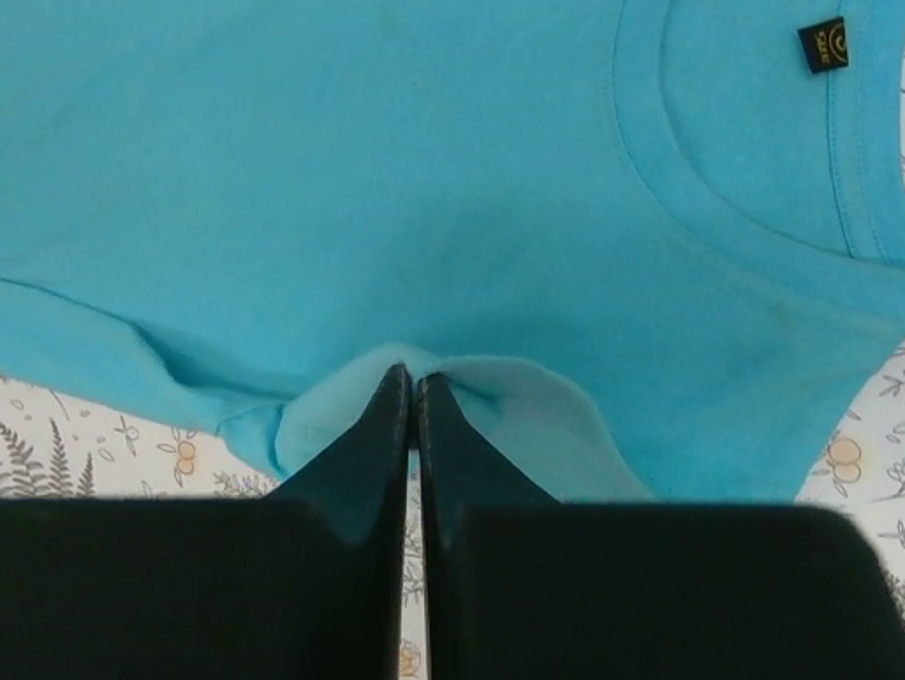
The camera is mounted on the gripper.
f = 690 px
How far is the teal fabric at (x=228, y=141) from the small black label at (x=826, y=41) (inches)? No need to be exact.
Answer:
9 inches
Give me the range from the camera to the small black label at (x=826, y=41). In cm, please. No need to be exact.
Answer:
23 centimetres
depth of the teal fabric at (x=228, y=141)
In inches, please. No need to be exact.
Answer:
12 inches
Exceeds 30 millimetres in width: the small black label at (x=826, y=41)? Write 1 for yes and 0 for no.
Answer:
0
